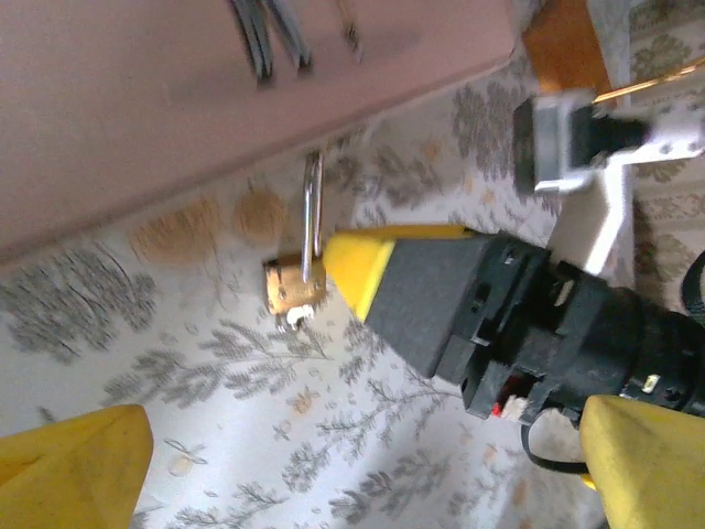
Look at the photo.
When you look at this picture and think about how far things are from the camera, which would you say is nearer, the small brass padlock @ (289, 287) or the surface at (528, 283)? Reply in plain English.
Between the small brass padlock @ (289, 287) and the surface at (528, 283), the one that comes first in depth is the surface at (528, 283).
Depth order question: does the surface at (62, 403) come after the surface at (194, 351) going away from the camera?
no
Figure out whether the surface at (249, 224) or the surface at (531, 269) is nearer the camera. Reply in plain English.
Of the surface at (531, 269) and the surface at (249, 224), the lower depth value goes to the surface at (531, 269).
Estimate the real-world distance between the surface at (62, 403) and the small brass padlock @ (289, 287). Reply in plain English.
Straight-line distance, the surface at (62, 403) to the small brass padlock @ (289, 287): 0.099 m.
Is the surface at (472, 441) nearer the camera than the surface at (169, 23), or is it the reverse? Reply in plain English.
Out of the surface at (472, 441) and the surface at (169, 23), closest to the camera is the surface at (169, 23).
